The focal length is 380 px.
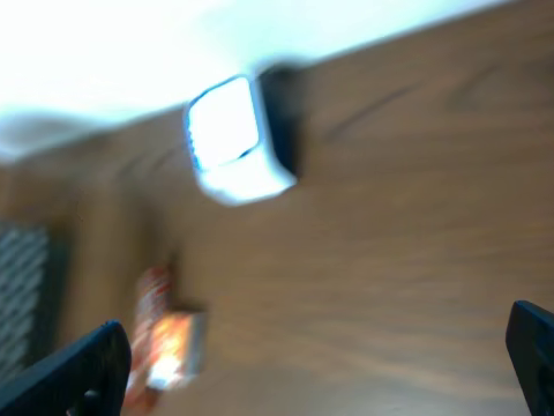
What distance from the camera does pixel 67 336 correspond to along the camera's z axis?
24.85 inches

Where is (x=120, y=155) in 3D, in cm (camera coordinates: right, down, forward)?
(-26.8, -9.1, 66.8)

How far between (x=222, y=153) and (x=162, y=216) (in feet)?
0.644

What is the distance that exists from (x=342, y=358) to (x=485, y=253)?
162 mm

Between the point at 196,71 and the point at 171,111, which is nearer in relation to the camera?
the point at 196,71

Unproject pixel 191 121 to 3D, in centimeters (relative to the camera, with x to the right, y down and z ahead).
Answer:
(-9.6, -9.8, 43.4)

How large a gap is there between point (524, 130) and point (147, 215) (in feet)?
1.639

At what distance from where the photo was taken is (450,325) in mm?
301

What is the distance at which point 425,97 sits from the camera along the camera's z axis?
0.361 m

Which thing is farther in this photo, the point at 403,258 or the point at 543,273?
the point at 403,258

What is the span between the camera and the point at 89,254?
25.61 inches

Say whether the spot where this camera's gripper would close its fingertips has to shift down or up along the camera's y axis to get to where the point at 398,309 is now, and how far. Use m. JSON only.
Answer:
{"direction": "down", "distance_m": 0.057}

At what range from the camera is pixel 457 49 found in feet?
1.153

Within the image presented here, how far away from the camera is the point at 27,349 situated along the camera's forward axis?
0.627m

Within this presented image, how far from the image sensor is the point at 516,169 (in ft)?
0.976

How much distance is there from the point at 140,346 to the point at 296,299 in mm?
220

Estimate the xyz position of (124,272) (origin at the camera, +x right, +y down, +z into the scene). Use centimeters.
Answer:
(-22.9, 9.6, 58.3)

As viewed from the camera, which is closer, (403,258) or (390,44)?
(403,258)

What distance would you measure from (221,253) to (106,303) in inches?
9.42

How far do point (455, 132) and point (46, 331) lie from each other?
692 mm

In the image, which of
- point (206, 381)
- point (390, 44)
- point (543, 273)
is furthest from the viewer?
point (206, 381)

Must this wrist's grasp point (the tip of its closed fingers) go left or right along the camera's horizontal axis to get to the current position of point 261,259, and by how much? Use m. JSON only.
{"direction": "left", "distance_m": 0.024}

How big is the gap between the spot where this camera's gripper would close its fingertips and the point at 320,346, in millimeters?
293

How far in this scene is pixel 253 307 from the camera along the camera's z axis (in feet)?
1.395

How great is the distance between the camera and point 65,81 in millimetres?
562

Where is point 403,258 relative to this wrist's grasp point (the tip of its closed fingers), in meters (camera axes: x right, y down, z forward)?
(0.110, 0.012, 0.243)

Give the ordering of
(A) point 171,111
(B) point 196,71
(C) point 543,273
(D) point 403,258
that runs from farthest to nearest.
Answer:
1. (A) point 171,111
2. (B) point 196,71
3. (D) point 403,258
4. (C) point 543,273
